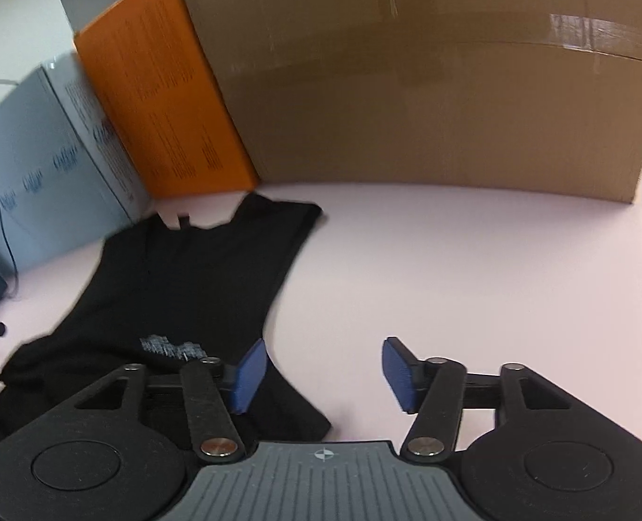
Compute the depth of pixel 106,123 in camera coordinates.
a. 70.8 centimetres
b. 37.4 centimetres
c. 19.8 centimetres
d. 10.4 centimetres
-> b
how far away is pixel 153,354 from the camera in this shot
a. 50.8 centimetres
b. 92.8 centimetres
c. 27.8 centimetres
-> c
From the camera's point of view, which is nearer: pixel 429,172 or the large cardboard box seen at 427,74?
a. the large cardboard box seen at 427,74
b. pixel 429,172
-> a
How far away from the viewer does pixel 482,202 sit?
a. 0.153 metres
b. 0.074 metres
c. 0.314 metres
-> c
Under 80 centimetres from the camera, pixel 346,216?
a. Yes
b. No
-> a
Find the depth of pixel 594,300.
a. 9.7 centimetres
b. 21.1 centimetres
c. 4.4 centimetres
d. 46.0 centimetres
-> b
